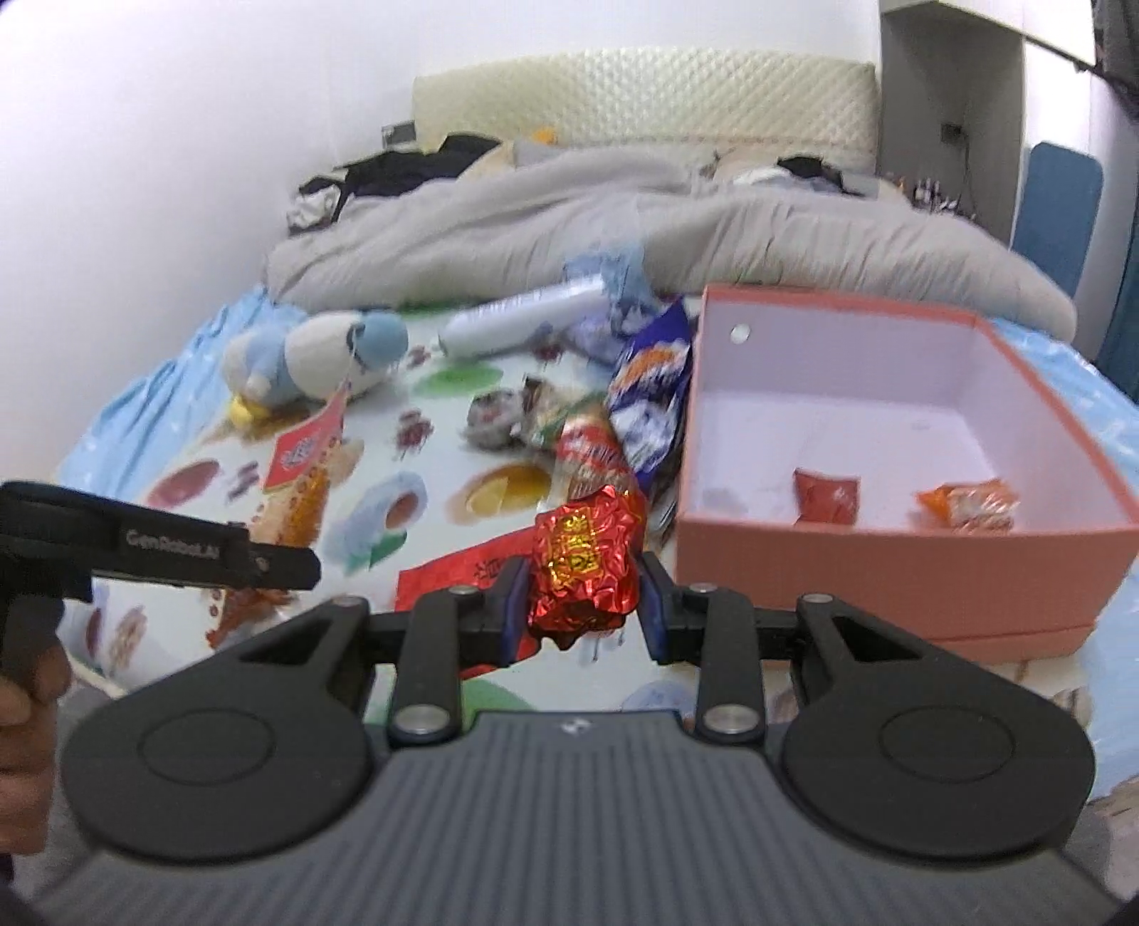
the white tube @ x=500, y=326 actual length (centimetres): 21.8
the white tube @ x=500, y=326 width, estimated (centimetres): 6.2
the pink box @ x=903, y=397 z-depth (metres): 0.502
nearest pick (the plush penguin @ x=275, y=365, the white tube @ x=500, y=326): plush penguin
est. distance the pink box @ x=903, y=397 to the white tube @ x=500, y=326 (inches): 19.0
